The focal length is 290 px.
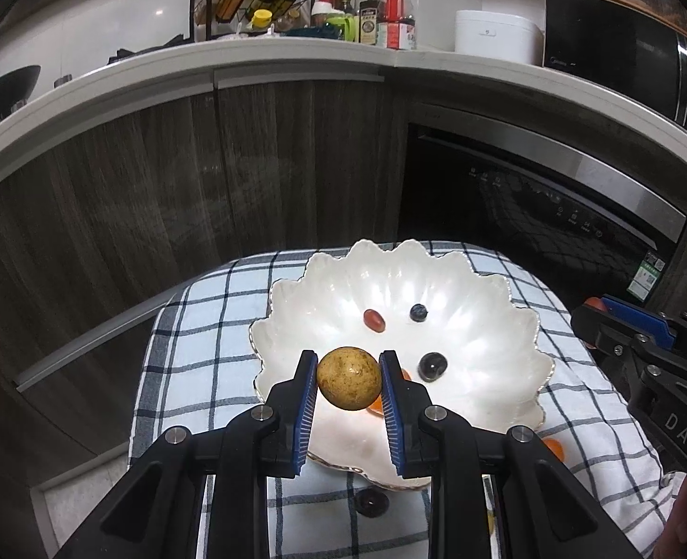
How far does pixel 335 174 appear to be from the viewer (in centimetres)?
57.0

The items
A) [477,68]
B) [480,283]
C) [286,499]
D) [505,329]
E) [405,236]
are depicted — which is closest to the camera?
[286,499]

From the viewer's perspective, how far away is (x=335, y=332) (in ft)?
1.054

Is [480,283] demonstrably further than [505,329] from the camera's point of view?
Yes

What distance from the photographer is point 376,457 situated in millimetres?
205

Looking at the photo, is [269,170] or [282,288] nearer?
[282,288]

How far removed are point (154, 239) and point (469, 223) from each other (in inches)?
23.44

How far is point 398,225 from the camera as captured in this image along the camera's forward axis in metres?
0.733

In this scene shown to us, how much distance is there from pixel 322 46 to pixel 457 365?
20.30 inches

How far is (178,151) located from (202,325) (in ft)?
0.838

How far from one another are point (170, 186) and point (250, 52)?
0.770 ft

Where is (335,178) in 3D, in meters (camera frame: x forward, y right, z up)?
(0.575, -0.016, 0.209)

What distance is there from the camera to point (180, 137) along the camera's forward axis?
33.8 cm

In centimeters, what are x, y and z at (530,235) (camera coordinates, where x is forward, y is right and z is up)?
(46.0, 35.0, 8.4)

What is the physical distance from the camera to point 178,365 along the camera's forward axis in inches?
10.96

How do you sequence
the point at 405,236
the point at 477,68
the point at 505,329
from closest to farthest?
1. the point at 505,329
2. the point at 477,68
3. the point at 405,236

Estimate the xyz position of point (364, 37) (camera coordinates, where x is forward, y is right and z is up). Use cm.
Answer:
(56.4, 5.1, 63.6)

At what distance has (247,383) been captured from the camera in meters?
0.271

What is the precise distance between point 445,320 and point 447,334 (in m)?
0.020

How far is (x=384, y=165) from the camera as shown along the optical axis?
646mm

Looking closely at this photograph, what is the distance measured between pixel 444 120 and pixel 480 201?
0.587 ft

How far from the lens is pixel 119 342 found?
40.7cm

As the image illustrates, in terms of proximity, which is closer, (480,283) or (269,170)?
(480,283)
